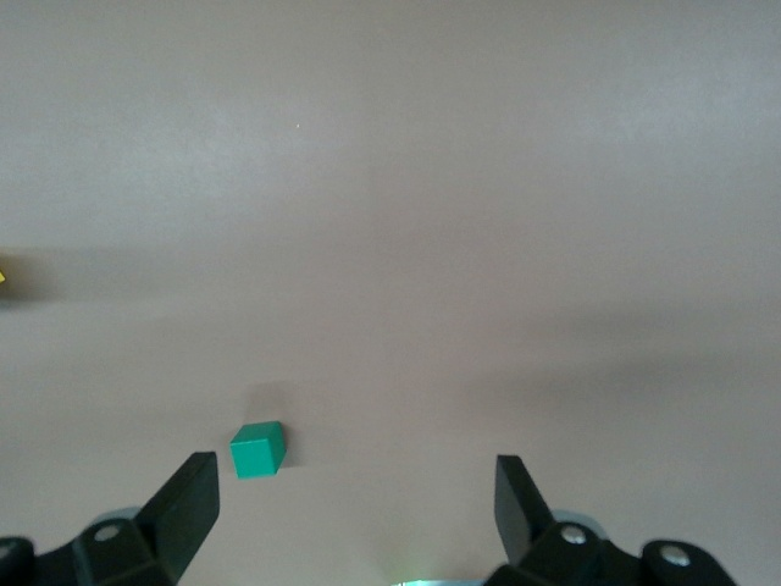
viewer distance to the blue block: 564 millimetres
